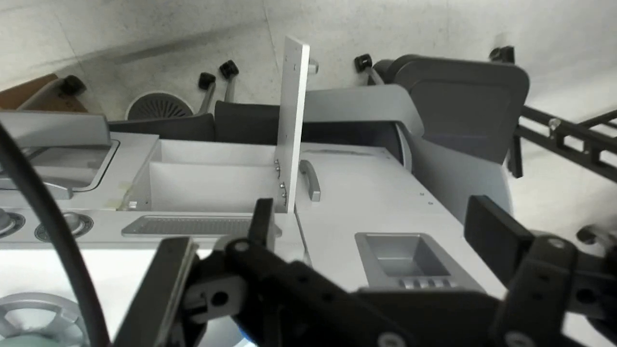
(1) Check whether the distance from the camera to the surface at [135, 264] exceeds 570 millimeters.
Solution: no
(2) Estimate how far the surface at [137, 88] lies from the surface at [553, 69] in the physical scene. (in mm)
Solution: roughly 1527 millimeters
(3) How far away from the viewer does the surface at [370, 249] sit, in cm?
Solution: roughly 45.8 centimeters
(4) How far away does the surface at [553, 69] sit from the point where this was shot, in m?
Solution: roughly 1.365 meters
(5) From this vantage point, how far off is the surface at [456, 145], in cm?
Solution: roughly 109.7 centimeters
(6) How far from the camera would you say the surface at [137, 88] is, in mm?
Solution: roughly 1163 millimeters
